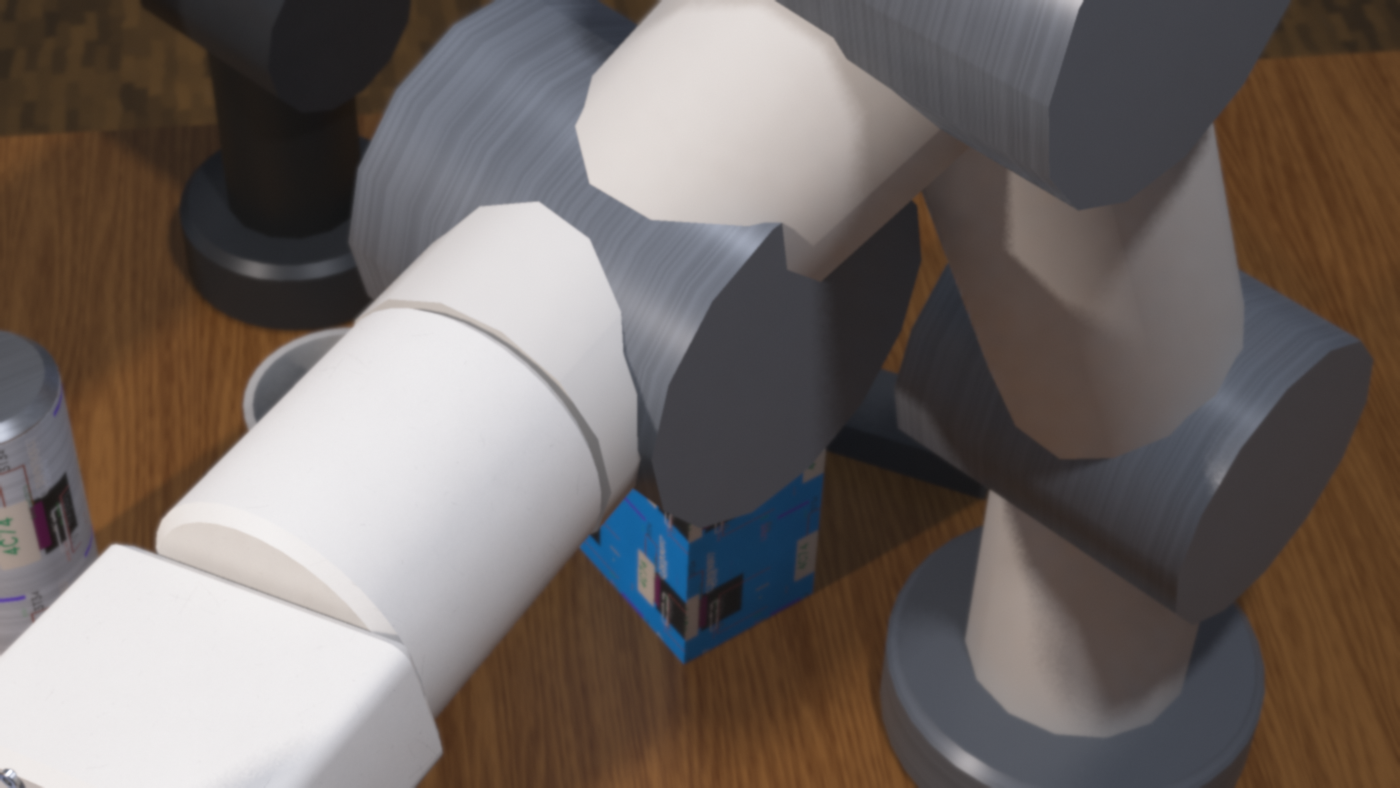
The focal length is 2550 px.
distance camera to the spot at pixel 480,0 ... 257.7 centimetres.
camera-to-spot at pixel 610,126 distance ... 59.1 centimetres.
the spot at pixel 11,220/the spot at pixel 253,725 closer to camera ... The spot at pixel 253,725.
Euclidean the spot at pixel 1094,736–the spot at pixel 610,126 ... 33.6 centimetres.
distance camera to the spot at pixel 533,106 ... 60.9 centimetres.
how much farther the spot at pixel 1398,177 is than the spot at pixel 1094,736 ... 25.6 centimetres.
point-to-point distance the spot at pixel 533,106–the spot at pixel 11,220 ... 50.3 centimetres.
